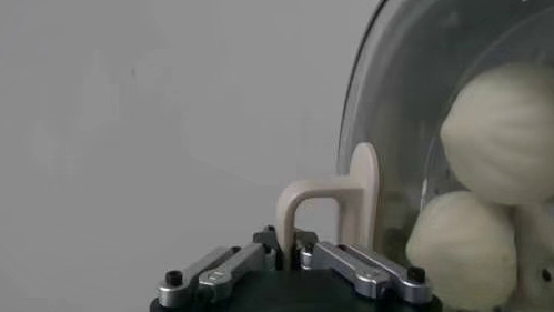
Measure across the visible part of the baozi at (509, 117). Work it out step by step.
Actual size ~ 7.3 cm
Edges: (489, 70), (544, 198)
Apparent size = sqrt((544 - 489)**2 + (198 - 70)**2) = 139 px
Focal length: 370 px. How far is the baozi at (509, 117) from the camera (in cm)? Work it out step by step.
Distance from the camera = focal length * actual size / apparent size = 370 * 7.3 / 139 = 19.4 cm
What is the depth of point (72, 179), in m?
0.464
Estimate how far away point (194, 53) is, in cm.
45.8
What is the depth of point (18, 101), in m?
0.456
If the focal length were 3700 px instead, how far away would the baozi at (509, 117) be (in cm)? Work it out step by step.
Distance from the camera = focal length * actual size / apparent size = 3700 * 7.3 / 139 = 194.3 cm
